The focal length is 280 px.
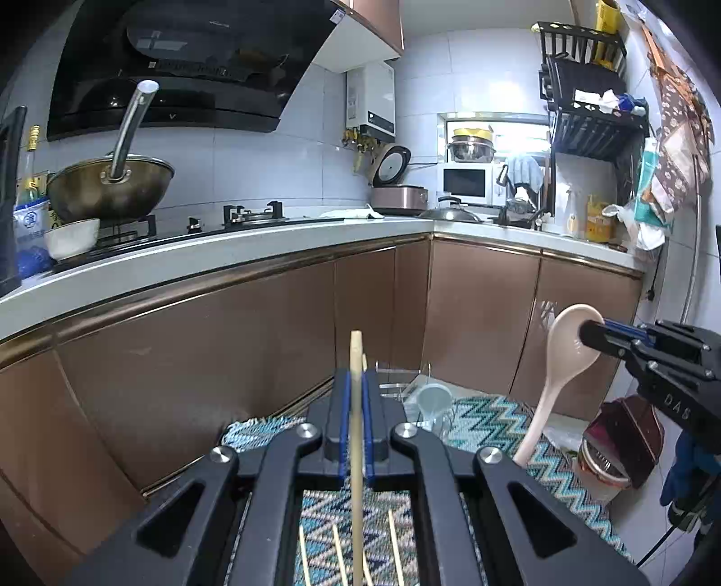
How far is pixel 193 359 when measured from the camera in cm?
37.6

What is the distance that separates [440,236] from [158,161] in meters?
0.979

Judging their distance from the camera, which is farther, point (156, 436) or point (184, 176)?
point (184, 176)

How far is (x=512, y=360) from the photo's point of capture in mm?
993

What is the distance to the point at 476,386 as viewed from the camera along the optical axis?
1.118 metres

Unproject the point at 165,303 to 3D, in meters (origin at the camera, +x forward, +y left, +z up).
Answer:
(0.323, 0.270, 0.000)

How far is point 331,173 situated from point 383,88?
658 millimetres

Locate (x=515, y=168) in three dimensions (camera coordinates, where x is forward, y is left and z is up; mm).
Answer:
(1023, -739, 629)

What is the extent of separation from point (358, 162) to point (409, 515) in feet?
5.202

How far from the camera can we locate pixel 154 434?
0.322 meters

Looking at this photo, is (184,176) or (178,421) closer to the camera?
(178,421)

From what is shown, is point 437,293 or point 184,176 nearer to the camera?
point 184,176

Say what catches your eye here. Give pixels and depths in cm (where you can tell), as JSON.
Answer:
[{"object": "white L-shaped counter", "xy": [225, 257], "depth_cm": 38.8}, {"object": "zigzag cloth", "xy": [487, 415], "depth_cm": 47.8}, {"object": "wok", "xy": [112, 185]}, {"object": "spoon", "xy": [554, 374], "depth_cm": 15.0}, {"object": "glass utensil holder", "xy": [428, 401]}, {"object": "wooden chopstick", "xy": [356, 433]}]

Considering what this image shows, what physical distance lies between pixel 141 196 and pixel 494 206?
1516mm

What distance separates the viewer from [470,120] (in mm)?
1338

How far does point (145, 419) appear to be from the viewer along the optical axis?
30.7 cm

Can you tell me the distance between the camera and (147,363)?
12.18 inches

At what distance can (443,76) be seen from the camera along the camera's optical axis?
1252 millimetres
